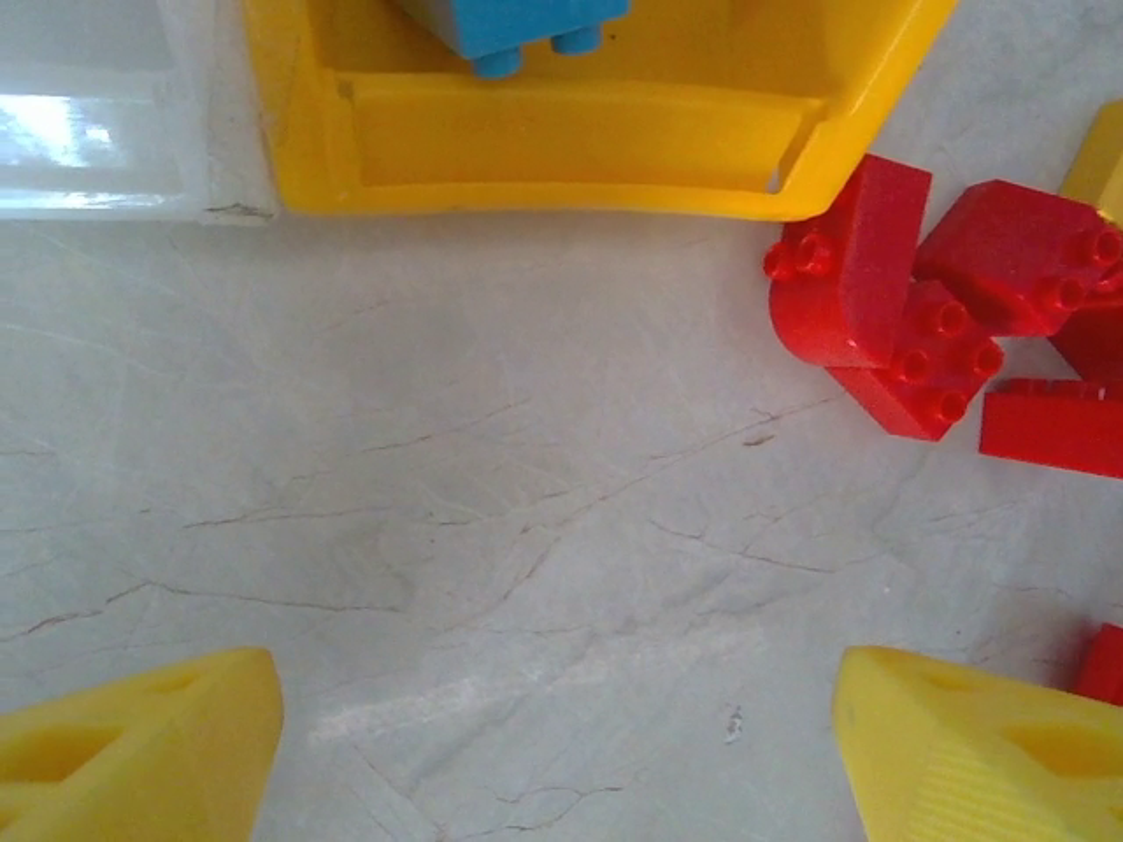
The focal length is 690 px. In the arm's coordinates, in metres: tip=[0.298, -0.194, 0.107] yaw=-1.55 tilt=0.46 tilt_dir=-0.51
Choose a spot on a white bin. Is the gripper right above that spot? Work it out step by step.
White bin: pixel (88, 106)
Where the gripper would land: (470, 538)
Error right in the picture ≈ -0.069 m
Error up in the picture ≈ 0.086 m
Picture right, in the arm's axes = (cos(yaw), sin(yaw)) = (cos(-1.55), sin(-1.55)) = (0.021, -1.000)
Picture up, in the arm's axes = (-sin(yaw), cos(yaw)) = (1.000, 0.021)
Move = error right × picture right + error up × picture up = -0.069 × (0.021, -1.000) + 0.086 × (1.000, 0.021) = (0.085, 0.071) m
Target = tip + move = (0.298, -0.194) + (0.085, 0.071) = (0.383, -0.123) m
Distance to move = √(0.085² + 0.071²) = 0.111 m
Lined up (within 0.02 m)? 0.111 ≥ 0.02, so no
